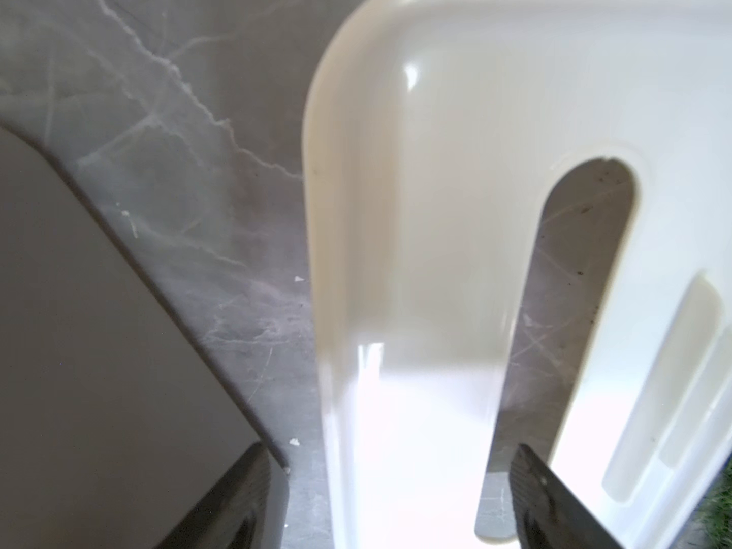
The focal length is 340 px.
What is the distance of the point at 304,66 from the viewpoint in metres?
0.102

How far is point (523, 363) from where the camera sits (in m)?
0.145

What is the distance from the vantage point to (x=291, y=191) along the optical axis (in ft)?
0.381

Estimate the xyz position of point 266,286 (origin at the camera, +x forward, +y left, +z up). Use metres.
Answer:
(0.130, 0.037, -0.004)

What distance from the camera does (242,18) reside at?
0.320 feet

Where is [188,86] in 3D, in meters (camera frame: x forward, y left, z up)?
(0.104, 0.053, 0.053)

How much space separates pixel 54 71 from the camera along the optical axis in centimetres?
10.3

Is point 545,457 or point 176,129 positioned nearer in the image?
point 176,129

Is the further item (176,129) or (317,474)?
(317,474)

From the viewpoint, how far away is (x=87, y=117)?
0.352ft

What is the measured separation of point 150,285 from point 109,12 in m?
0.079

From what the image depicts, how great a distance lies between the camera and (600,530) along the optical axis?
6.3 centimetres

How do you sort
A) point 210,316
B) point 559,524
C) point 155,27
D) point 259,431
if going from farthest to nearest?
1. point 259,431
2. point 210,316
3. point 155,27
4. point 559,524

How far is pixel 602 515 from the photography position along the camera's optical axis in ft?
0.604

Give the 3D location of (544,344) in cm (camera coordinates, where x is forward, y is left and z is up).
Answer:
(14.1, -7.7, -2.8)

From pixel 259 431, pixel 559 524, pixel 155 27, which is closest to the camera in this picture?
pixel 559 524

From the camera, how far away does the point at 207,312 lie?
134mm

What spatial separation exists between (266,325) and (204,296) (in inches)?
0.97

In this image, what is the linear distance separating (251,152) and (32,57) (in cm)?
6.2

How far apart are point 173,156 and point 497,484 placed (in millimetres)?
199

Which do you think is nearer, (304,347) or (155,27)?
(155,27)

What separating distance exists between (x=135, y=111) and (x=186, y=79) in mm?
19
